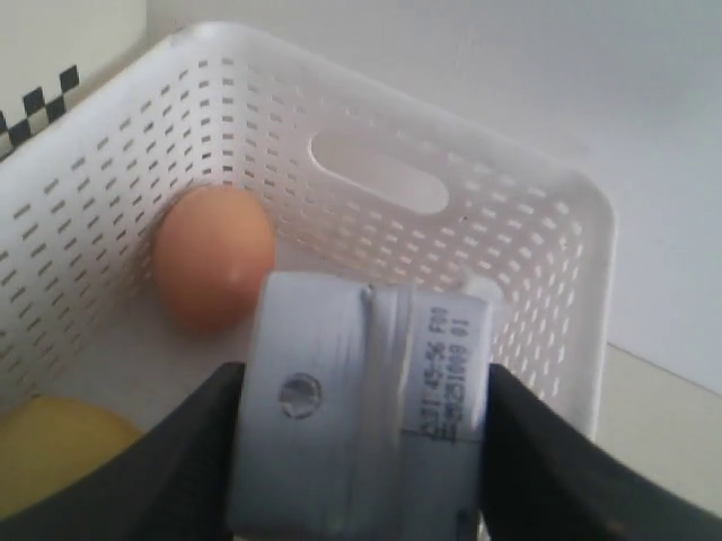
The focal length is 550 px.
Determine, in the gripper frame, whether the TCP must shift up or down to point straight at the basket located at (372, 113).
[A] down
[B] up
B
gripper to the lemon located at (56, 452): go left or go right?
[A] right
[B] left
B
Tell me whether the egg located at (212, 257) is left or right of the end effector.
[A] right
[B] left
B
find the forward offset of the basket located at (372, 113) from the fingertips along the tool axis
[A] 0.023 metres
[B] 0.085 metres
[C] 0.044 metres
B
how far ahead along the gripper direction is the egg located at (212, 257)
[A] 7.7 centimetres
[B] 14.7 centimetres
A
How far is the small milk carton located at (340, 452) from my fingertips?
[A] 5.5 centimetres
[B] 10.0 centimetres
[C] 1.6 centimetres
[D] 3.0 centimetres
D
